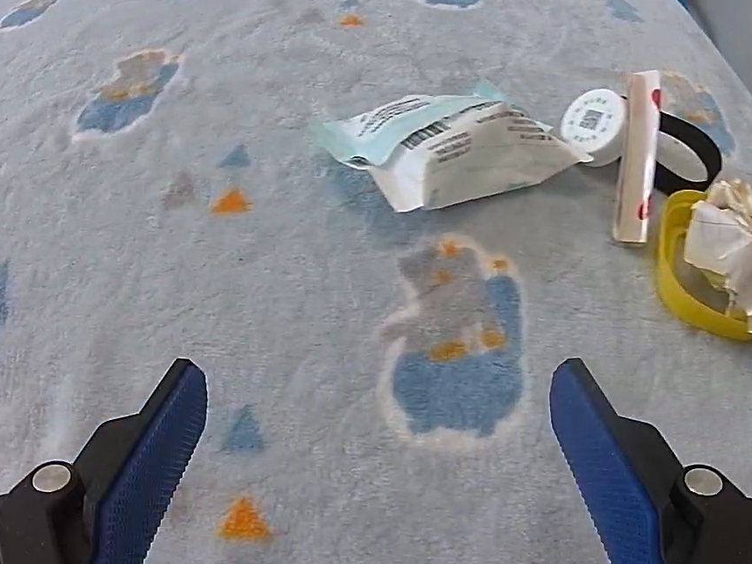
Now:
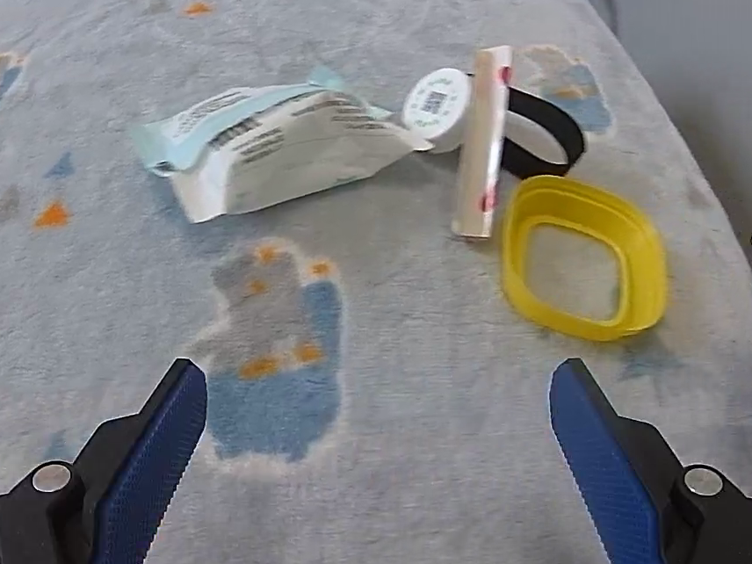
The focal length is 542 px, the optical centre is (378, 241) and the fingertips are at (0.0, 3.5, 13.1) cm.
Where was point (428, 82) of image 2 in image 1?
[583, 101]
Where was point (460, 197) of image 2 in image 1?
[619, 206]
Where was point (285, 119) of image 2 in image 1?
[470, 124]
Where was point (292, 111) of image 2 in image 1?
[476, 118]
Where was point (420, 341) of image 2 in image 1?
[590, 332]
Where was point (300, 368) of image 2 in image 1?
[486, 352]
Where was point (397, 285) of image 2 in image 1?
[567, 282]
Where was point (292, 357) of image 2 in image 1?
[479, 343]
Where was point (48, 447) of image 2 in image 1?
[235, 421]
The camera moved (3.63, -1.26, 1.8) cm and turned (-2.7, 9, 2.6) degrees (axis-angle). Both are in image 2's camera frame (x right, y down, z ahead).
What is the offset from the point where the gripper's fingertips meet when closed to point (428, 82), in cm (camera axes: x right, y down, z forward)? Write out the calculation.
Same point in image 1: (583, 101)
Lens distortion: too large to triangulate
Depth ≈ 24.6 cm
Right of the camera ≈ 2.3 cm
Down from the camera ≈ -7.5 cm
From the fingertips = (right, down, depth) − fingertips = (2.3, -7.5, 24.6) − (0.0, 3.5, 13.1) = (2.3, -11.0, 11.5) cm
Is that point where the fingertips would close? no
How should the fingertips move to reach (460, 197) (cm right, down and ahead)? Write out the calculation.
Same point in image 1: (619, 206)
Lens distortion: too large to triangulate
Depth ≈ 21.0 cm
Right of the camera = (x − centre x) × depth ÷ focal length = (460 − 378) × 21.0 ÷ 542 = 3.2 cm
Down from the camera = (y − centre y) × depth ÷ focal length = (197 − 241) × 21.0 ÷ 542 = -1.7 cm
From the fingertips = (right, down, depth) − fingertips = (3.2, -1.7, 21.0) − (0.0, 3.5, 13.1) = (3.2, -5.2, 7.9) cm
Is that point where the fingertips would close? no
